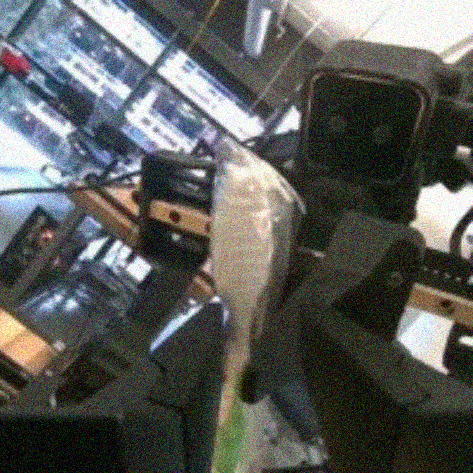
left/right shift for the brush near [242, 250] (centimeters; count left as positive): 0.7
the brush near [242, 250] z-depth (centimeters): 10.0
